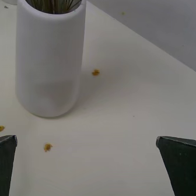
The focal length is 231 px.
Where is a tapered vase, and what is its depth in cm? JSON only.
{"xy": [50, 49], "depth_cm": 21.5}
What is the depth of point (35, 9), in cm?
20.8
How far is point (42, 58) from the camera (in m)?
0.224
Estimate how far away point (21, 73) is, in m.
0.251
